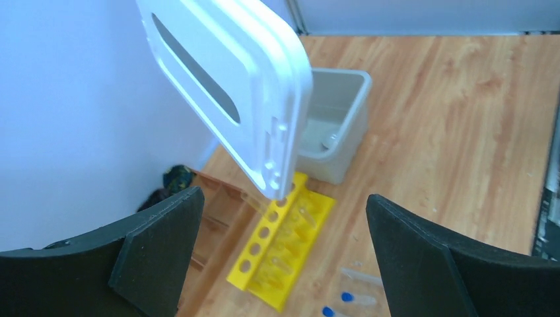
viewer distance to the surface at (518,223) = 447 millimetres.
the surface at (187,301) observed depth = 532 millimetres.
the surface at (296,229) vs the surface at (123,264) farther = The surface at (296,229).
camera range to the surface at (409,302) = 98 millimetres.
